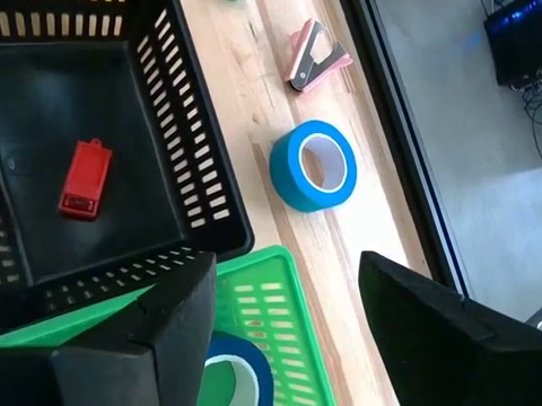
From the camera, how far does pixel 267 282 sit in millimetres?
196

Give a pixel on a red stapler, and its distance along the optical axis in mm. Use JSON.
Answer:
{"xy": [84, 178], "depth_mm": 172}

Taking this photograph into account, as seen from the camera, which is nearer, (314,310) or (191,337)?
(191,337)

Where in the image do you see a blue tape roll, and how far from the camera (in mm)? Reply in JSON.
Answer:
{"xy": [228, 378], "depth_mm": 209}

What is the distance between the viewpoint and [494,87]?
7.475 ft

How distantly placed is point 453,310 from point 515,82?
276.4 centimetres

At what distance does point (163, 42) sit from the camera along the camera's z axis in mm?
193

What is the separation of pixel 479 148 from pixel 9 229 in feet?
7.57

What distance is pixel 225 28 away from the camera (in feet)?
0.86

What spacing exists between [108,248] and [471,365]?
176 mm

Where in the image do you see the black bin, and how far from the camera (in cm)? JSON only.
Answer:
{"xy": [173, 134], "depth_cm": 20.4}

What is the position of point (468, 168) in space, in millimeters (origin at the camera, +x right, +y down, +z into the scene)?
(1042, -182, 1967)

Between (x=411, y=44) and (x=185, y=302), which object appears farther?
(x=411, y=44)

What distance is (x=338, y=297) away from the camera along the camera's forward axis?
26.9 centimetres

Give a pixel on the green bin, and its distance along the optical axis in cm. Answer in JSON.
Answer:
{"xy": [263, 316], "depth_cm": 20.4}

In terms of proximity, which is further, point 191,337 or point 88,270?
point 88,270

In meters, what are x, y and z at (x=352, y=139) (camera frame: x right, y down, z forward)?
(0.068, -0.053, 0.309)

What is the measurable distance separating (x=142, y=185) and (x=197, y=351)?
0.14 meters

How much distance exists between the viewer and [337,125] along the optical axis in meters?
0.30

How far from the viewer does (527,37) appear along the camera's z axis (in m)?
2.20

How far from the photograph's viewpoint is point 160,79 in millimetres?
203
